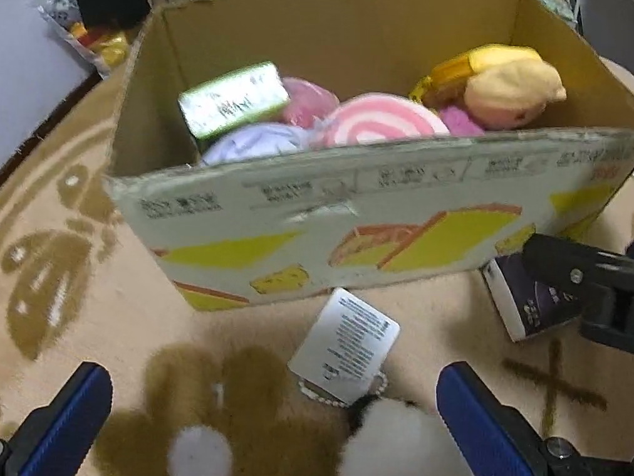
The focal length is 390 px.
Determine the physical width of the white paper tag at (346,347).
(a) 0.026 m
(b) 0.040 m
(b) 0.040 m
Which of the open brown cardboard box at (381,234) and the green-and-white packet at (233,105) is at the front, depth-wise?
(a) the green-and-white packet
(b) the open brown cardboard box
(b) the open brown cardboard box
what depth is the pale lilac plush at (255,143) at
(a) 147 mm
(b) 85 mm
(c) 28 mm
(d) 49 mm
(a) 147 mm
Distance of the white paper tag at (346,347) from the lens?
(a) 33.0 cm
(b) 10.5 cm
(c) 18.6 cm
(c) 18.6 cm
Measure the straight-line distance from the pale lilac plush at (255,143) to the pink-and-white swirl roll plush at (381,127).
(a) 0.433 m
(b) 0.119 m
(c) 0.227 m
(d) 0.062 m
(d) 0.062 m
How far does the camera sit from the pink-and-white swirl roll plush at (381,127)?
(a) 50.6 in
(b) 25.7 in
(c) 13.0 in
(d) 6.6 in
(d) 6.6 in
